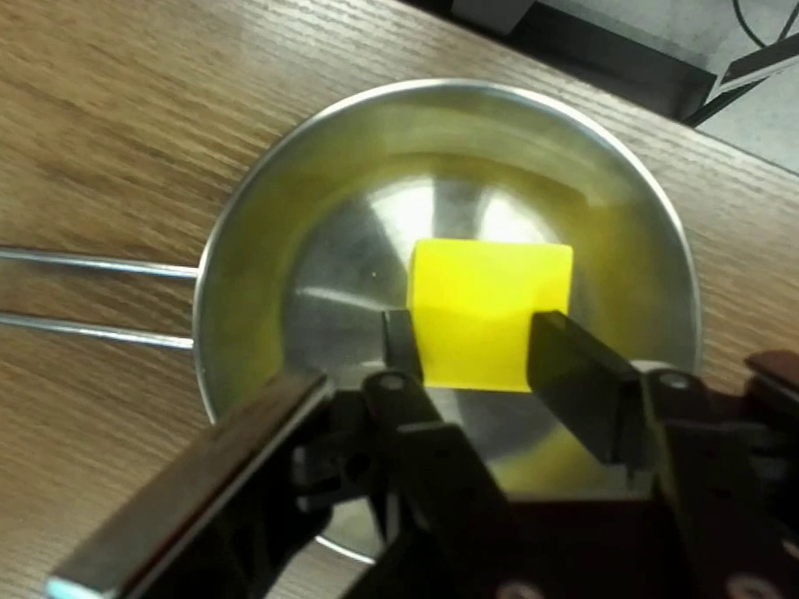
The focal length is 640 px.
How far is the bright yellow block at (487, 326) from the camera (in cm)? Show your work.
Physical span ≈ 3.9 cm
Opposite edges: (485, 389), (491, 242)
Apparent span = √((491 − 485)² + (389 − 242)²) = 147 px
Distance from the camera = focal length × physical span ÷ apparent span = 640 × 3.9 ÷ 147 = 17.0 cm
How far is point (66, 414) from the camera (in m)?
0.20
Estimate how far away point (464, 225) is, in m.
0.19
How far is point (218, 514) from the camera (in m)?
0.09
